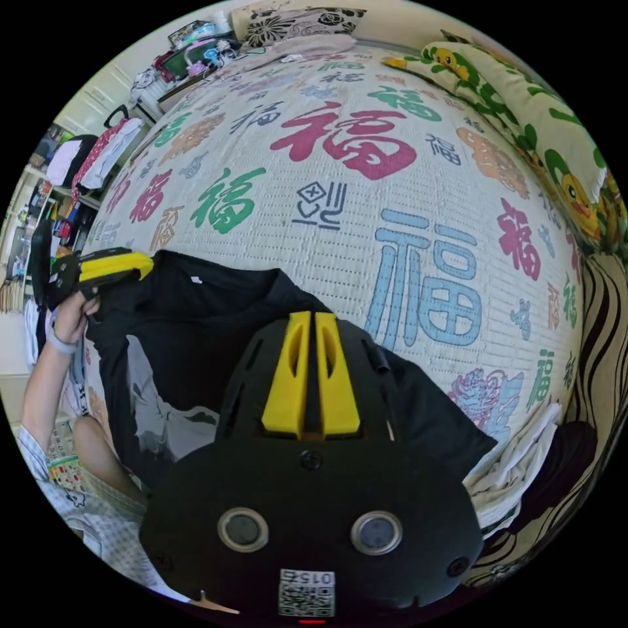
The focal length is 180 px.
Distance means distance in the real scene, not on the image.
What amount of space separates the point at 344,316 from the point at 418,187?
7.47 inches

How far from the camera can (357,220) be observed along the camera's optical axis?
0.178 metres

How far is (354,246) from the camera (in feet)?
0.582

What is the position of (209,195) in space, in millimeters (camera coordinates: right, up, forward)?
(-152, 175, 203)

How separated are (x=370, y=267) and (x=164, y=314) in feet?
0.855

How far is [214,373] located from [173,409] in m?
0.105

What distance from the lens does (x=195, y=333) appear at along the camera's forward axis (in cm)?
18.9

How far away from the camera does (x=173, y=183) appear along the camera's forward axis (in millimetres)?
223

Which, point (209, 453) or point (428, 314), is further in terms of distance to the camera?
point (428, 314)

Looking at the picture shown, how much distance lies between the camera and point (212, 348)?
0.610ft

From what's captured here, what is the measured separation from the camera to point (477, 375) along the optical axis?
0.157m

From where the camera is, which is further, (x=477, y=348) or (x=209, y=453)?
(x=477, y=348)

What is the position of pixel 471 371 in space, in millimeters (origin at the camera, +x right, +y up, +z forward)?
(176, -59, 159)

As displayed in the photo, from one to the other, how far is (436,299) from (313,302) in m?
0.129

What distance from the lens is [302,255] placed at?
0.182 meters

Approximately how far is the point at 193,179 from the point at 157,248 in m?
0.129

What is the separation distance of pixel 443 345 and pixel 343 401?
156 millimetres

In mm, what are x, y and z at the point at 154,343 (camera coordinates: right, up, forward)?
(-228, -35, 200)

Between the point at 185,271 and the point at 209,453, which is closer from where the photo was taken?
the point at 209,453

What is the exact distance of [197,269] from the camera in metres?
0.189

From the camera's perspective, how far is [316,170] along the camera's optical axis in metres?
0.186
